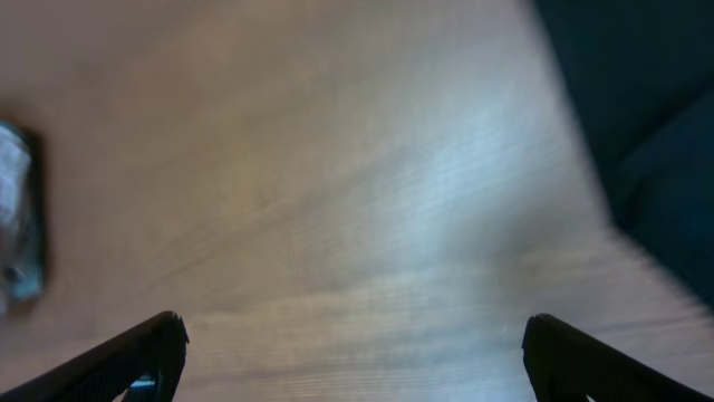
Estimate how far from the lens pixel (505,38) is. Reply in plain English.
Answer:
About 32.4 centimeters from the camera.
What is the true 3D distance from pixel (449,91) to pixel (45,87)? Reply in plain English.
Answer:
~60.8 centimeters
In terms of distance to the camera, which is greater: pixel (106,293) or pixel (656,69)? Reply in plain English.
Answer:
The more distant is pixel (106,293).
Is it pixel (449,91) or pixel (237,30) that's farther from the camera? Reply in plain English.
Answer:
Pixel (237,30), I'd say.
